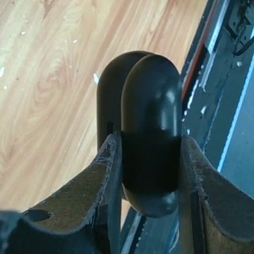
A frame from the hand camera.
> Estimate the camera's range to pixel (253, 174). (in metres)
The depth is 0.663 m.
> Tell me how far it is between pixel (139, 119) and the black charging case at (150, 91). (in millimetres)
About 11 mm.
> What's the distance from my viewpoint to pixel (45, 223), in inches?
I'd say 2.8 in.
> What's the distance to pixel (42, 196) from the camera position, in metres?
Approximately 0.363 m.
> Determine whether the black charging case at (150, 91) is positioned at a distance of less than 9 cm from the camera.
no
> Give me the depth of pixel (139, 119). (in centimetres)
13.4 cm or so.
